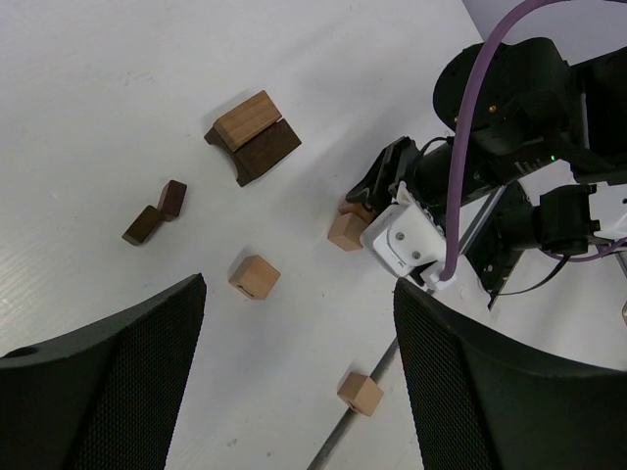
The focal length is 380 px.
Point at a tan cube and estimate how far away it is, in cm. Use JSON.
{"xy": [256, 277], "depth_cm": 34.4}
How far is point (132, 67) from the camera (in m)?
0.34
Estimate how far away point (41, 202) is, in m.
0.29
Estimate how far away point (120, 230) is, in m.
0.32
